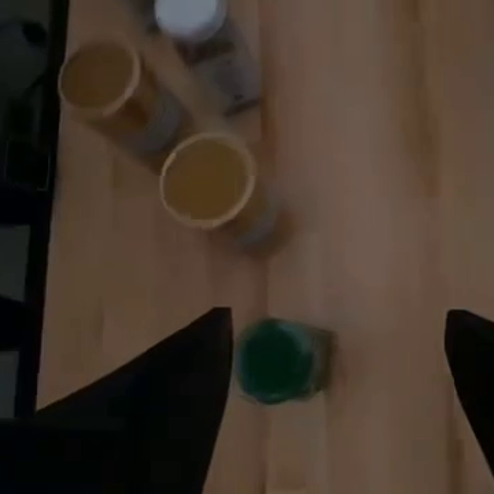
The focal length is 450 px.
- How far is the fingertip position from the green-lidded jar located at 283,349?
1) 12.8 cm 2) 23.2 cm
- 1
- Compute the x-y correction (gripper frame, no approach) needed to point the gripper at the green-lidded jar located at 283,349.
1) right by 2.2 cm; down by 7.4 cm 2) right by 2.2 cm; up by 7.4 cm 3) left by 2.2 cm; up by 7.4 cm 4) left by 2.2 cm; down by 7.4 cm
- 4
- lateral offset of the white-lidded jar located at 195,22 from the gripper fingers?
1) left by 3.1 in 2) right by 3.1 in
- 1
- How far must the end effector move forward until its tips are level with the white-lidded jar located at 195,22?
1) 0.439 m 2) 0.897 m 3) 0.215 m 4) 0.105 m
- 3
